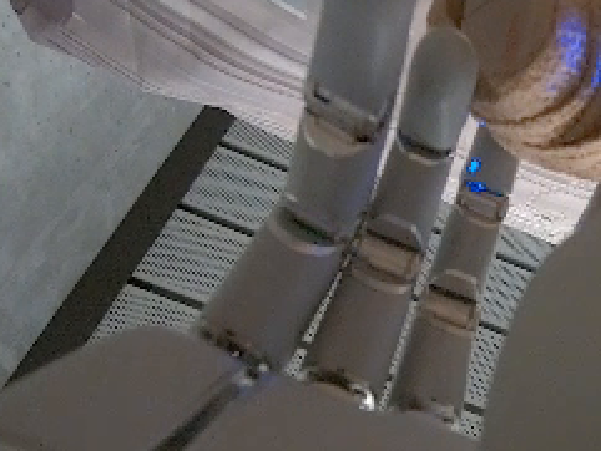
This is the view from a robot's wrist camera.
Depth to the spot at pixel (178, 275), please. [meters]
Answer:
Approx. 1.295m
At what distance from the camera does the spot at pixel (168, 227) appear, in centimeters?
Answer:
Approx. 135.3cm
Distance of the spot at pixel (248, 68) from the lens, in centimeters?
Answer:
Approx. 51.1cm
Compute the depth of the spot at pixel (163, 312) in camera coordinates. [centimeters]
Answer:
Approx. 124.8cm
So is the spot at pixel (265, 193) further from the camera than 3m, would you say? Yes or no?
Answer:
No
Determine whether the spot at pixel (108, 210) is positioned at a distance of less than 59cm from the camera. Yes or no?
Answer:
No
